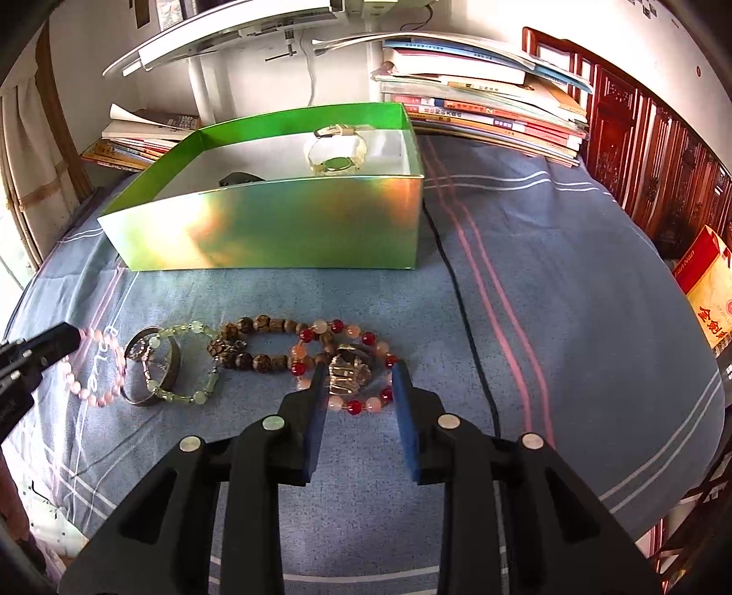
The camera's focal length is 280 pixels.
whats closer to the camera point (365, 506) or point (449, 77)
Point (365, 506)

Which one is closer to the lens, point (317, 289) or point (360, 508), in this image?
Point (360, 508)

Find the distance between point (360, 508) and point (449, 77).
~413 millimetres

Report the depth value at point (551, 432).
~116 millimetres

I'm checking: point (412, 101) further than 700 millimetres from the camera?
No

